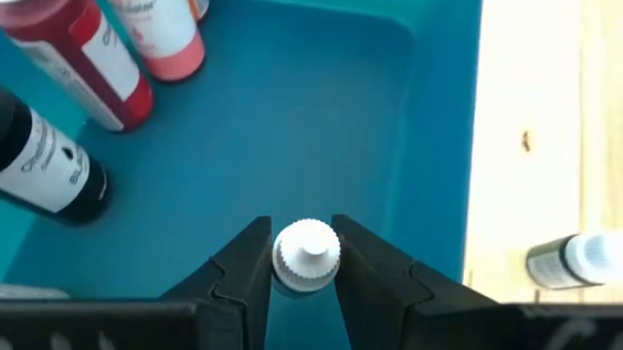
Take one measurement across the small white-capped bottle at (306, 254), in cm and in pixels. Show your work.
Actual size ≈ 1.8 cm
Opposite edges: (306, 219), (306, 293)
Apparent size = 293 − 219 = 74 px
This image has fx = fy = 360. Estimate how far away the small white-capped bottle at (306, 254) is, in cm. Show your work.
Depth = focal length × actual size ÷ apparent size = 360 × 1.8 ÷ 74 = 8.8 cm
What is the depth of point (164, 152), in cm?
18.9
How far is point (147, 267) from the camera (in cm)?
16.6
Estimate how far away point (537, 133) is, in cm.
17.6
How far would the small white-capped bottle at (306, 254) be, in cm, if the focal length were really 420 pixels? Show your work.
Depth = focal length × actual size ÷ apparent size = 420 × 1.8 ÷ 74 = 10.2 cm
